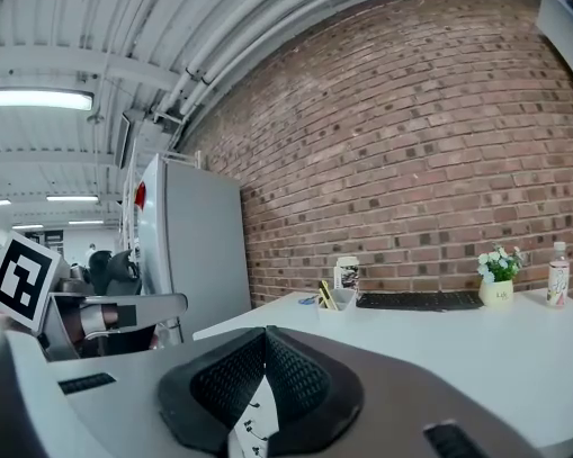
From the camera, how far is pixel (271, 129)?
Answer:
39.9 in
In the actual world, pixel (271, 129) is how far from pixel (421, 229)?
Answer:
38.3 in
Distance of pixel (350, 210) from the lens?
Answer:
29.5 in
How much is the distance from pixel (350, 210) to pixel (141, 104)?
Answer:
99.0 in
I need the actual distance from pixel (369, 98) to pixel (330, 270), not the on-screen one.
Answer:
33.3 in
